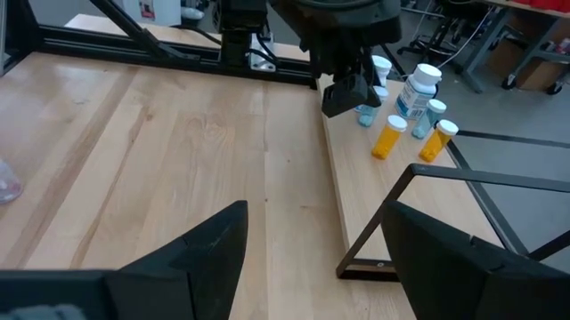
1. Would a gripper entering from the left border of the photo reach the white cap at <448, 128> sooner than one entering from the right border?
no
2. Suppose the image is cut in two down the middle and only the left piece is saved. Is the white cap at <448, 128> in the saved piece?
no
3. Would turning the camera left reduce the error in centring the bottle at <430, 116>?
no
